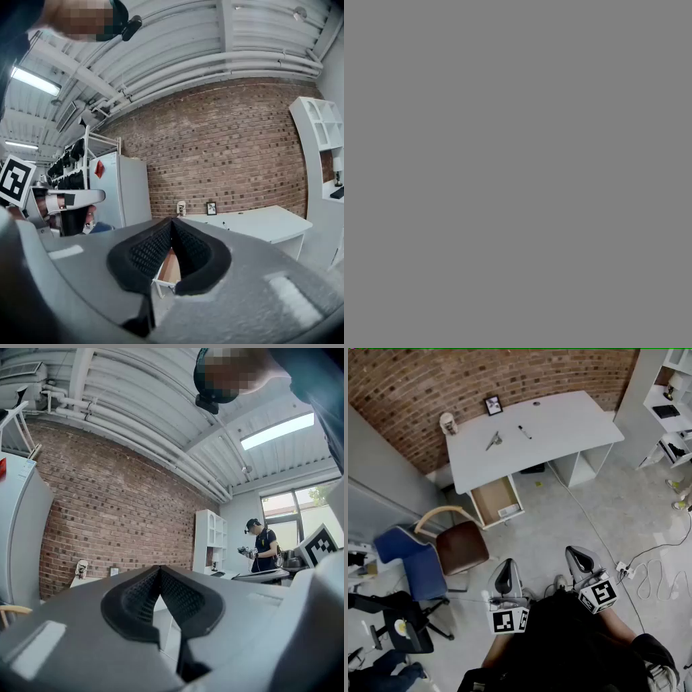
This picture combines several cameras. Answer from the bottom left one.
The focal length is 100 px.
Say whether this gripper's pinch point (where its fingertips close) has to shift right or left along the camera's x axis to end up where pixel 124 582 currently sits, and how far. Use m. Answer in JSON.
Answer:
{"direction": "left", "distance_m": 0.029}

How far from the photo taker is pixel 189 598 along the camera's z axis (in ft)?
0.216

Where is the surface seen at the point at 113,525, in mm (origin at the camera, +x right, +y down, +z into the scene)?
(-636, 57, 995)

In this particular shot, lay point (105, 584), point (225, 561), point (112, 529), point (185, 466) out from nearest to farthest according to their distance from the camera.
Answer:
point (105, 584) < point (112, 529) < point (185, 466) < point (225, 561)

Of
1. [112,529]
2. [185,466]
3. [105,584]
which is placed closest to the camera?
[105,584]

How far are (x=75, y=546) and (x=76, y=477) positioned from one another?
0.721 meters

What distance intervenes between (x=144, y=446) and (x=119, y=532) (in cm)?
119.4

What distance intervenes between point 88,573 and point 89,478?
1016 millimetres

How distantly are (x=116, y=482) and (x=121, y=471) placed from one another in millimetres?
182

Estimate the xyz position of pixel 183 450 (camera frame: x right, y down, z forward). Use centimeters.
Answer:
(21.0, -115.3, 150.7)

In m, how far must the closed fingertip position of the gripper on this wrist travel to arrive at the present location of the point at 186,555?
1.718

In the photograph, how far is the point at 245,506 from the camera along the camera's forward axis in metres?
2.314

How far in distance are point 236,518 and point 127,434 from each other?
2.815 meters

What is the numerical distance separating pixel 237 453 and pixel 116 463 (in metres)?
2.042

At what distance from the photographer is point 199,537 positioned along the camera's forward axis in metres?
1.759

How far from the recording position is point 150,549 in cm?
127.7

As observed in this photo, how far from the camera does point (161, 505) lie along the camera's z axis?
1479 millimetres

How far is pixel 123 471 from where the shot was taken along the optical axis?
1.128 metres

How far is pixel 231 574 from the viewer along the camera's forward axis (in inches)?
67.60

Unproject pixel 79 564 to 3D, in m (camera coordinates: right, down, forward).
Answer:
(-0.804, 0.409, 0.645)

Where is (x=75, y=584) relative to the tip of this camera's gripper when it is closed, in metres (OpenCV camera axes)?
(-0.754, 0.488, 0.409)

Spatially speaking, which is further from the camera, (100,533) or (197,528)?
(197,528)

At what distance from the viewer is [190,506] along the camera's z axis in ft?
6.427

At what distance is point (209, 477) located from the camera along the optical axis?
1.782 meters

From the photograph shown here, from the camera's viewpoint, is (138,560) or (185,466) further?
(185,466)

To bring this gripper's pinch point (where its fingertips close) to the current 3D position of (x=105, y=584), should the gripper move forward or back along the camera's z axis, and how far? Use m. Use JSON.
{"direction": "back", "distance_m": 0.050}
